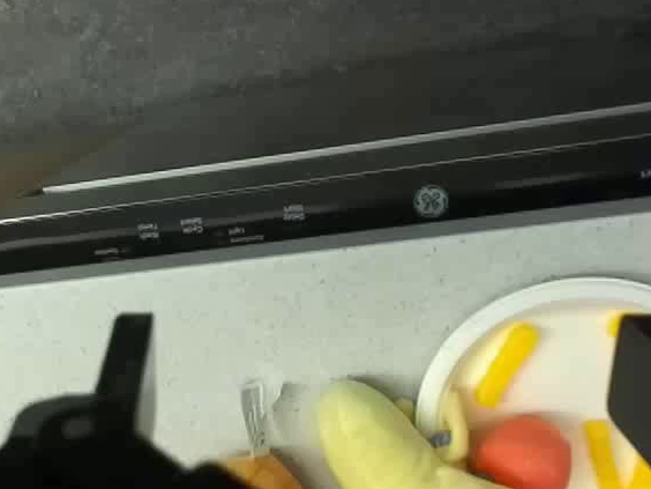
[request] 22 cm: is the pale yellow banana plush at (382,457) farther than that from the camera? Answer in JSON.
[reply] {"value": true}
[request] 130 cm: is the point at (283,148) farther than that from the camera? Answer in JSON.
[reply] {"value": false}
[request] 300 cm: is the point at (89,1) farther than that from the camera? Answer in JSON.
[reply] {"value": false}
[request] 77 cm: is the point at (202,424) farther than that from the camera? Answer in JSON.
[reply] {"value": false}
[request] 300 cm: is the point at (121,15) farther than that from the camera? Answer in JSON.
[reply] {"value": false}
